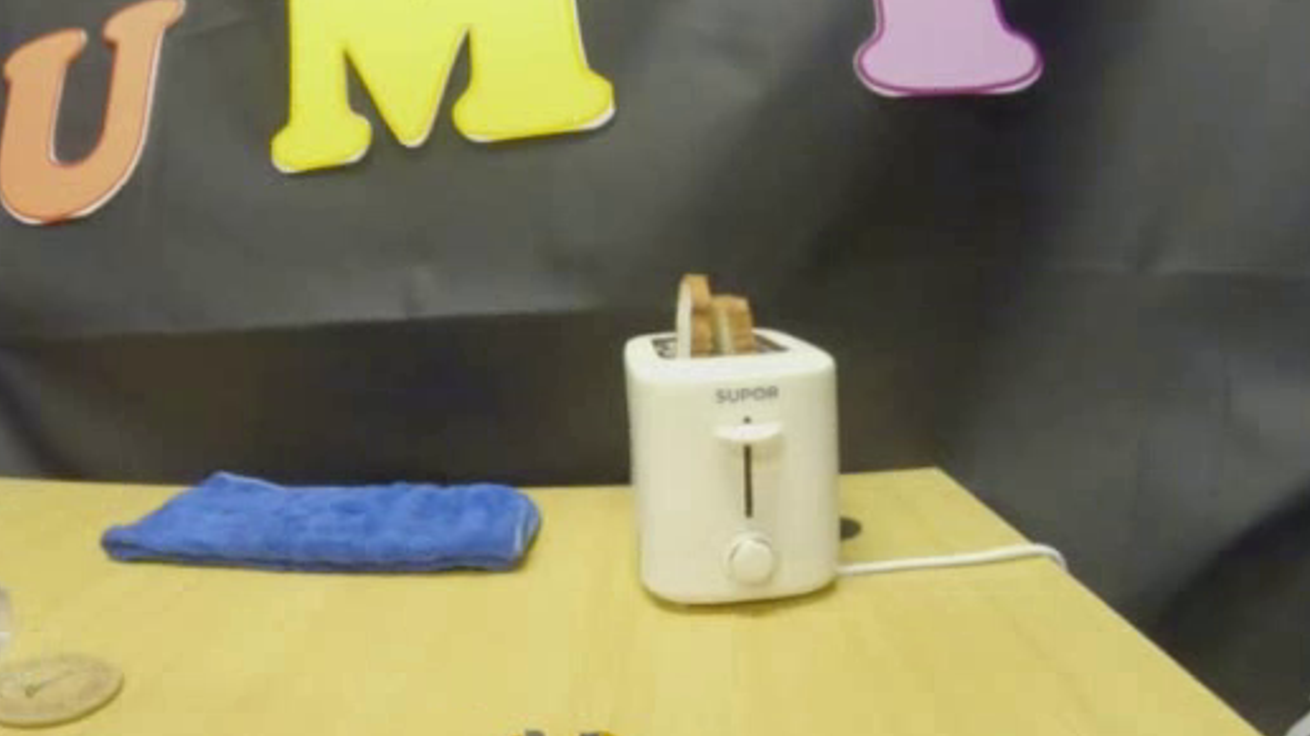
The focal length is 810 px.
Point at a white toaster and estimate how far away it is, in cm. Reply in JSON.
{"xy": [732, 414], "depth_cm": 45.4}
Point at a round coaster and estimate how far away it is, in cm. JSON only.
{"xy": [54, 689], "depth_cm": 36.1}
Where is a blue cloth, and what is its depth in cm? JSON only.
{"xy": [234, 524], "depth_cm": 62.3}
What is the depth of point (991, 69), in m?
0.546
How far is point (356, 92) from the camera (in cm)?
72.1
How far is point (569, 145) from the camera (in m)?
0.680
